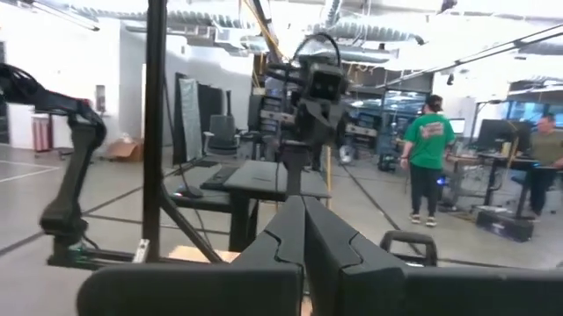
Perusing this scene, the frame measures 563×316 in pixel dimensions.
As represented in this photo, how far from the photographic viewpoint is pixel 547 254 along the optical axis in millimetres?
3292

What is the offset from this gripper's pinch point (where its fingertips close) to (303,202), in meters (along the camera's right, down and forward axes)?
(-0.002, -0.004, -0.011)

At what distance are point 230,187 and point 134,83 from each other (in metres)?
5.630

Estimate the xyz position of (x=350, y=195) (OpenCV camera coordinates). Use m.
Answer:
(1.266, 0.626, 5.064)

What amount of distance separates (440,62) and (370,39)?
1.416m

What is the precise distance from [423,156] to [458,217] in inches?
58.49

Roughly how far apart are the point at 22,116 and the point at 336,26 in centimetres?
607.2

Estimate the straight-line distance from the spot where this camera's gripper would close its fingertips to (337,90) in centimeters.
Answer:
35.0

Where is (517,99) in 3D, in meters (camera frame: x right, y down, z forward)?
(4.239, -1.078, 5.011)

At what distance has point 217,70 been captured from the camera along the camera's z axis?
587.5 cm

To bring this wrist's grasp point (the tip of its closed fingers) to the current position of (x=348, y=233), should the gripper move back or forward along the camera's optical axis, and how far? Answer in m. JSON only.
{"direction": "back", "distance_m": 0.035}

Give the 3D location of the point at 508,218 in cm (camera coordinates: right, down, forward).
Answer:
(312.8, 79.1, 383.9)

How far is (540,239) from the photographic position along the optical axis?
147.48 inches

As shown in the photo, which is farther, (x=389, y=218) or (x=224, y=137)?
(x=224, y=137)

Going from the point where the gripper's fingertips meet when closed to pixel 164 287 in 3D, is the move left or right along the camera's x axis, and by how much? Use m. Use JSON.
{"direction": "left", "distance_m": 0.024}

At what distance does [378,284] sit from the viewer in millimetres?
45

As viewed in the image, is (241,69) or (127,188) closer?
(127,188)

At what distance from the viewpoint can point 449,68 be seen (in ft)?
17.435

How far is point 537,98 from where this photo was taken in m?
4.929

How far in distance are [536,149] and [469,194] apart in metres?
1.196

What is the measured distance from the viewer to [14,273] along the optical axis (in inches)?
80.51

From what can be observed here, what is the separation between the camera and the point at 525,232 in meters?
3.583

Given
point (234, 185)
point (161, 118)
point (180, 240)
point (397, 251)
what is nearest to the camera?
point (397, 251)

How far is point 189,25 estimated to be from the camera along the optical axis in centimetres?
533.3

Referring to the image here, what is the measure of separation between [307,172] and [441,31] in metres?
4.369

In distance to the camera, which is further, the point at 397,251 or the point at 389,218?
the point at 389,218

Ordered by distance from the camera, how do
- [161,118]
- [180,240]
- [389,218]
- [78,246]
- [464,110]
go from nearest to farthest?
[161,118] → [78,246] → [180,240] → [389,218] → [464,110]
